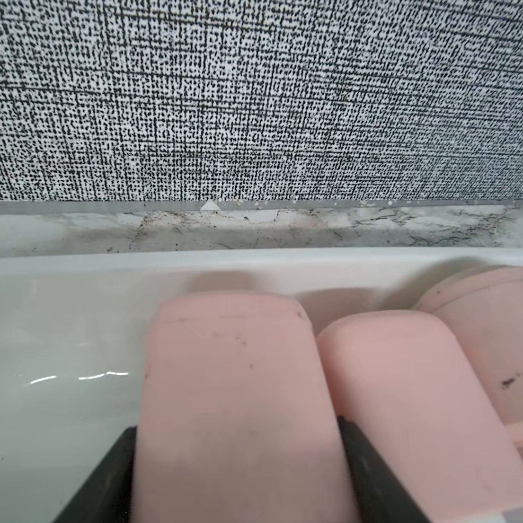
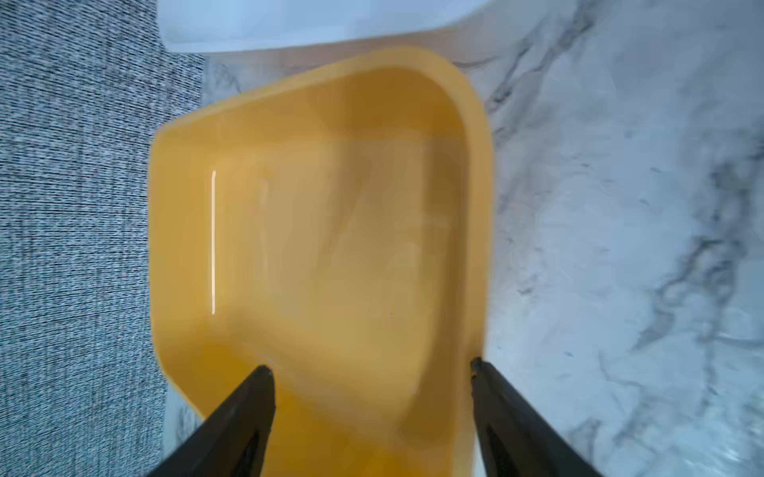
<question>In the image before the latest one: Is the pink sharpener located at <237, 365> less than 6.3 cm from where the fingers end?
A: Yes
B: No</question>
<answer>A</answer>
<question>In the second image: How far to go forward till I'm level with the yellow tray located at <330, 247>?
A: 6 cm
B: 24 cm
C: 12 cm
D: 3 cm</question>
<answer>C</answer>
